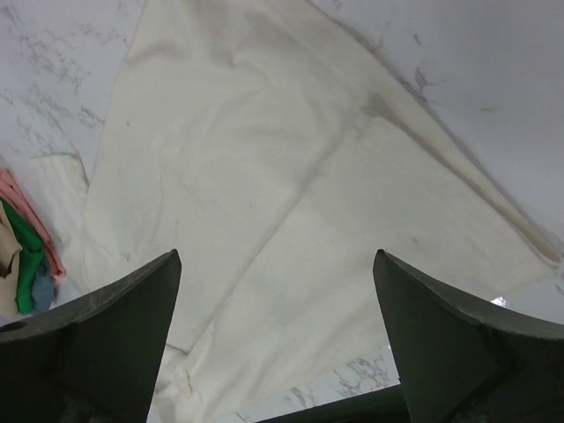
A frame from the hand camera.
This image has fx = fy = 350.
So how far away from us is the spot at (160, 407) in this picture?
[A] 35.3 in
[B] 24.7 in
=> [B] 24.7 in
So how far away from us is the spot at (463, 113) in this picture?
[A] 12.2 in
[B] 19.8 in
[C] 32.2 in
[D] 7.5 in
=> [D] 7.5 in
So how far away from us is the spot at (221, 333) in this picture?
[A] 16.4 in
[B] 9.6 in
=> [A] 16.4 in
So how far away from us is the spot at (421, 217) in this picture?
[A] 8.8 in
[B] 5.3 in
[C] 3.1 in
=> [A] 8.8 in
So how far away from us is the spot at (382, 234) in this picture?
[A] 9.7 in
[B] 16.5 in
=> [A] 9.7 in
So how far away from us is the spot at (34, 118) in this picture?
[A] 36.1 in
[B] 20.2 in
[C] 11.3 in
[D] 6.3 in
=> [B] 20.2 in
